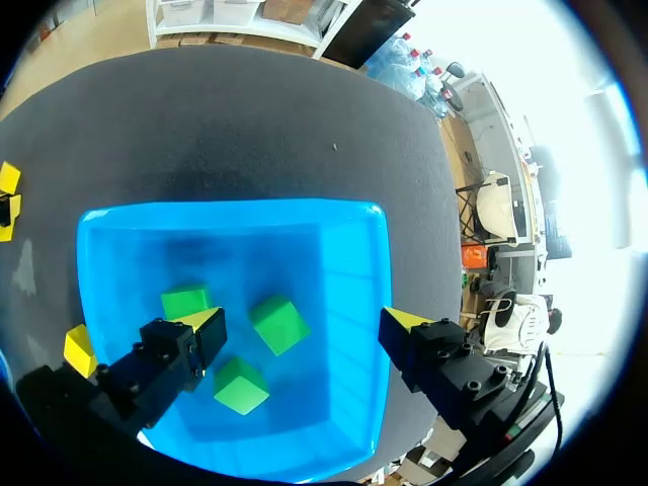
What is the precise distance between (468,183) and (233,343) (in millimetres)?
2364

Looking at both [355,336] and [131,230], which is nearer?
[131,230]

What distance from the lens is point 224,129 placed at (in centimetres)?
15.7

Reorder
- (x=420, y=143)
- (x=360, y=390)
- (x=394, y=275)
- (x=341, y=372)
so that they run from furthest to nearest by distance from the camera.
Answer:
(x=420, y=143) > (x=394, y=275) > (x=341, y=372) > (x=360, y=390)

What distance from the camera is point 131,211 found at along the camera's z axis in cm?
6.8

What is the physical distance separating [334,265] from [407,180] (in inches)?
5.98

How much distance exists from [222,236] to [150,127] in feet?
0.41

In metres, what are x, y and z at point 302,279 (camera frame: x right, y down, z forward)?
(-0.006, 0.035, 0.168)

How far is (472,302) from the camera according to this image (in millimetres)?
1635

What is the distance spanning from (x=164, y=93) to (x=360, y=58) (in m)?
1.54

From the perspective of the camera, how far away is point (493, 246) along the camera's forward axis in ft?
4.02

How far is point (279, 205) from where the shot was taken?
96 millimetres

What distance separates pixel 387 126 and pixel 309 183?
0.14 metres

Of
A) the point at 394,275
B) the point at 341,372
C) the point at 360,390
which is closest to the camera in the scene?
the point at 360,390

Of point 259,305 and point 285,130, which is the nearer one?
point 259,305

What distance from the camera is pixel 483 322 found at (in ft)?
4.22

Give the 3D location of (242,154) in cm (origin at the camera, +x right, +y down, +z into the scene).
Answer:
(-5.6, -6.8, 16.2)

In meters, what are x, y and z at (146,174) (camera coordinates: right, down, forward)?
(-0.132, -0.050, 0.130)

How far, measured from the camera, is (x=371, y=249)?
12.1 centimetres

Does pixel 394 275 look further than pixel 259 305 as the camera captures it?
Yes

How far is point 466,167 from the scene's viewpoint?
1.73 meters

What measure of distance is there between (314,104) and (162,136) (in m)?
0.15

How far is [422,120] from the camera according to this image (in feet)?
0.87
